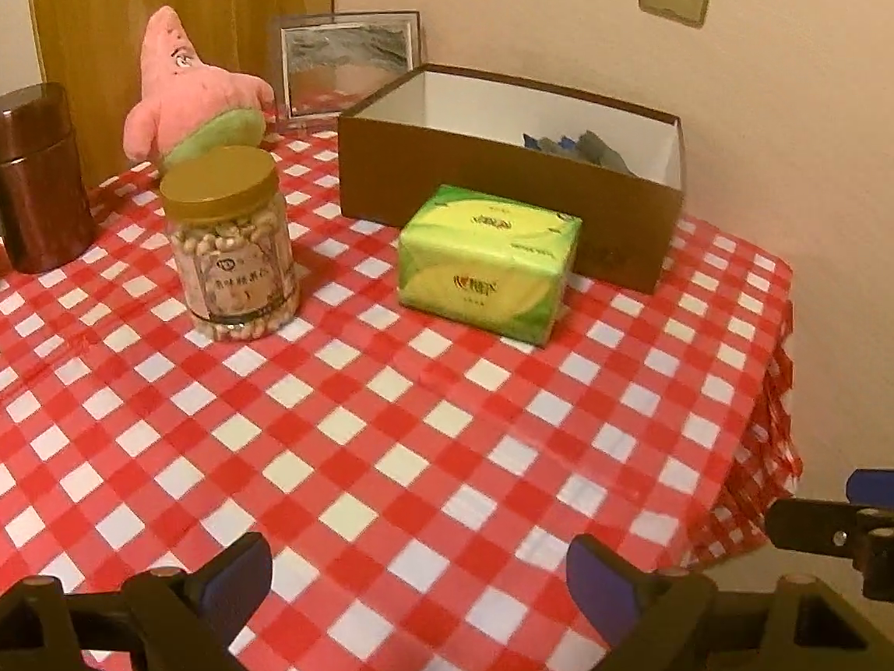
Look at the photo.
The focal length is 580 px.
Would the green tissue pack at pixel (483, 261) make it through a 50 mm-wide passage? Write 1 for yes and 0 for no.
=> 0
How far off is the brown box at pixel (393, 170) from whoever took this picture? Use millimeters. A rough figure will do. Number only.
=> 550
